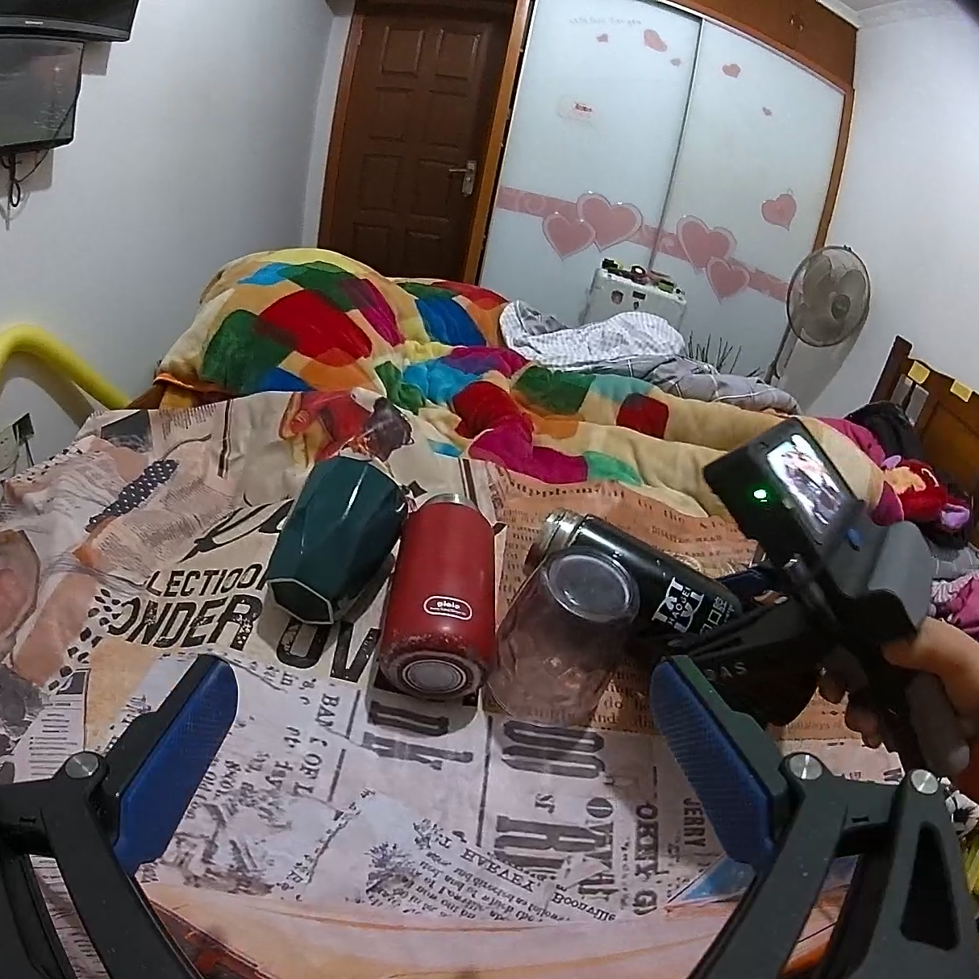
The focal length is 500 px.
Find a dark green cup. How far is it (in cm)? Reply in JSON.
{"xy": [336, 541], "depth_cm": 27.3}
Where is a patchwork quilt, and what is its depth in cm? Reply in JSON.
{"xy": [443, 362], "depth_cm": 84.0}
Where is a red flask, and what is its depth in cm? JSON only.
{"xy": [439, 597], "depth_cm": 24.9}
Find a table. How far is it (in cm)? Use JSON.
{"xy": [363, 912], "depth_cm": 16.9}
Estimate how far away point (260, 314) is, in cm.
66.6
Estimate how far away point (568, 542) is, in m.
0.29
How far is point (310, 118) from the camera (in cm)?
192.0
